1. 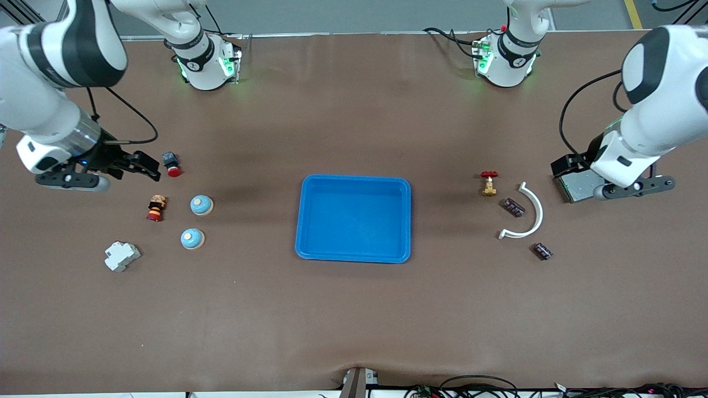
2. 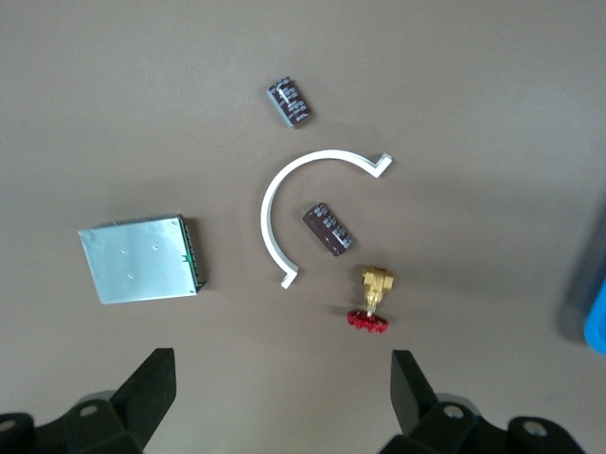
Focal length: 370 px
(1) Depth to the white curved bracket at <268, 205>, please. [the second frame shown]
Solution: It's roughly 42.9 cm from the lens.
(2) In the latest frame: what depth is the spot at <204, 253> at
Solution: Roughly 47.4 cm from the viewpoint.
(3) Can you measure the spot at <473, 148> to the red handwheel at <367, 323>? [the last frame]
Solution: Approximately 23.4 cm.
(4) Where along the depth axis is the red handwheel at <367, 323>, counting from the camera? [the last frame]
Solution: The depth is 43.4 cm.
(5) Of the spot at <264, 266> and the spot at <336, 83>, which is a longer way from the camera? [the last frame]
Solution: The spot at <264, 266> lies farther out.
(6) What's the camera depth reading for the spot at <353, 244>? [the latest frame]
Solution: Approximately 45.4 cm.
